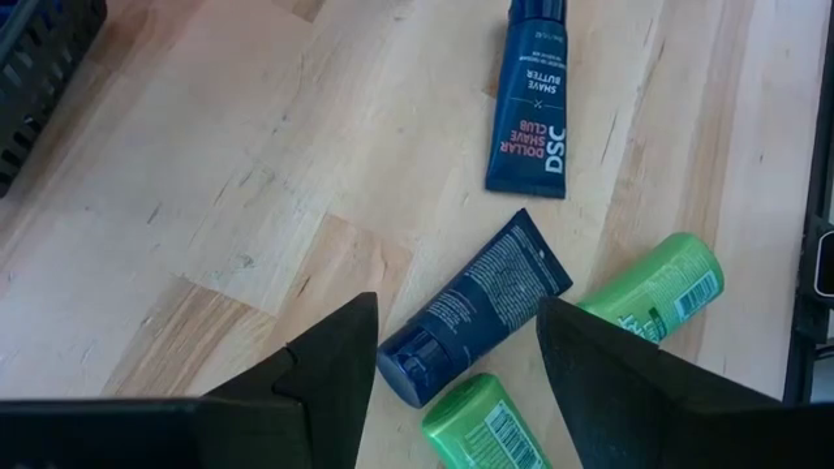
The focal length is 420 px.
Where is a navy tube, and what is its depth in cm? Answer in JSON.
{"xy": [528, 154], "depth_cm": 21.0}
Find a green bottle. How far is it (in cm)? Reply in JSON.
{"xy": [649, 300], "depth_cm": 19.1}
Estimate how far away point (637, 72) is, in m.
0.254
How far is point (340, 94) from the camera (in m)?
0.194
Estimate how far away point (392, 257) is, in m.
0.186
